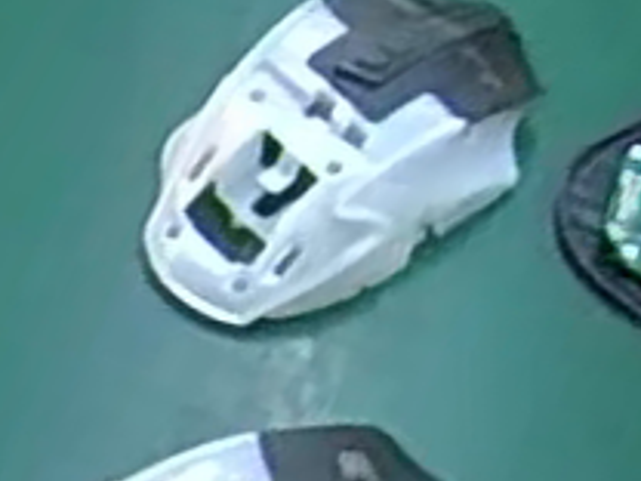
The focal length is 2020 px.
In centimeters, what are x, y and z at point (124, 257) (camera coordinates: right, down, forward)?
(-5.0, 0.4, 51.7)

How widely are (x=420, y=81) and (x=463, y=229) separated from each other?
43mm

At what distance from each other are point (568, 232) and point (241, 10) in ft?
0.357

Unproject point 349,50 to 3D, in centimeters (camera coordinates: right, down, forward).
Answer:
(0.7, -4.8, 51.2)

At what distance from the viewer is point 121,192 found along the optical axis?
529mm

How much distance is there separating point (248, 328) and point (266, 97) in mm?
59

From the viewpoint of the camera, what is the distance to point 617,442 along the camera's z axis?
0.502 metres

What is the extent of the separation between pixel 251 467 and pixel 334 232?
0.234 feet

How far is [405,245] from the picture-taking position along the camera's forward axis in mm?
517

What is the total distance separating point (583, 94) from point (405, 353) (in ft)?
0.310

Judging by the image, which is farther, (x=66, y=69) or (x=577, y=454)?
(x=66, y=69)

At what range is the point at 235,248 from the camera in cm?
51.5

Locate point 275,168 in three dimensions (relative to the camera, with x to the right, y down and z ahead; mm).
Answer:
(-11, -18, 508)

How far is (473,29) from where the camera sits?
21.01 inches

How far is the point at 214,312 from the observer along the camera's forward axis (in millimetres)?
510

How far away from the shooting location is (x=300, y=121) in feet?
1.661

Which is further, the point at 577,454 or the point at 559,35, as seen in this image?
the point at 559,35

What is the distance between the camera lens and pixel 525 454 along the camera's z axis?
0.499m

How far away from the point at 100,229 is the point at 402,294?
3.14 inches

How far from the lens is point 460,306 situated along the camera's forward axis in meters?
0.523
